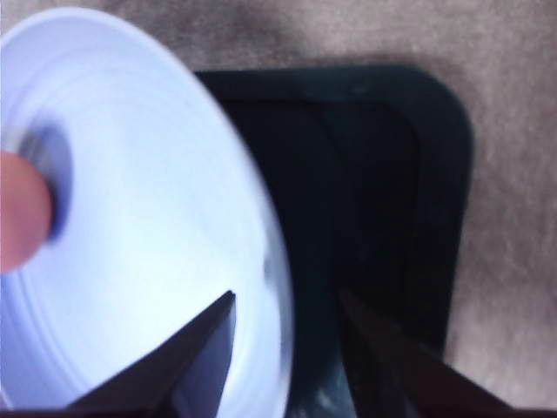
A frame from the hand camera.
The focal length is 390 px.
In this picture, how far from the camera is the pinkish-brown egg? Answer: Approximately 18 cm
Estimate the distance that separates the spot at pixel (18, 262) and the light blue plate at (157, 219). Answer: Approximately 8 cm
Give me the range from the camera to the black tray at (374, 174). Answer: Approximately 12 cm
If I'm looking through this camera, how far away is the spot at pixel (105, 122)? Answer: Approximately 16 cm
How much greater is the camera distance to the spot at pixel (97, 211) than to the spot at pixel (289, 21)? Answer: Approximately 5 cm
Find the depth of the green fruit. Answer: Not visible
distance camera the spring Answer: No spring in this image
